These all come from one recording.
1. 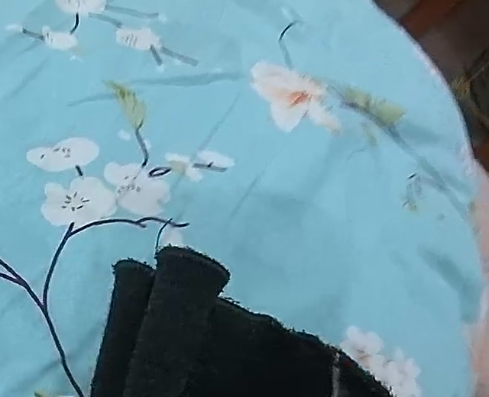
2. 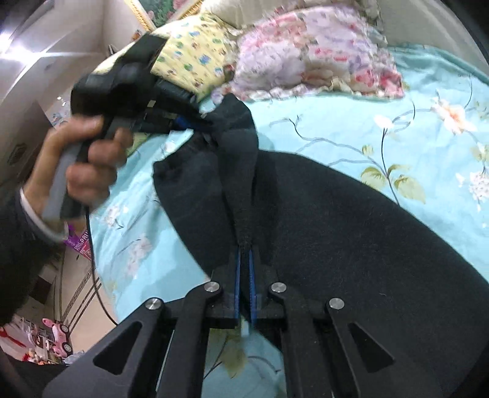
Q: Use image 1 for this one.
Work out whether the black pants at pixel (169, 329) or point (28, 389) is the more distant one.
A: point (28, 389)
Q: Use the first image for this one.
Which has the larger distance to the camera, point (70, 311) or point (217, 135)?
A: point (217, 135)
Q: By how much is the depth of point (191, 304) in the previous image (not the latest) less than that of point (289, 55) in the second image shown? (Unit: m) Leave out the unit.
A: 0.198
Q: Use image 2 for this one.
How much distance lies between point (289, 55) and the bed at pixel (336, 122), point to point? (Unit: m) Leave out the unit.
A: 0.207
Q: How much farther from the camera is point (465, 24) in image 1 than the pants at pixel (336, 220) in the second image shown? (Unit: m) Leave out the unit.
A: 1.759
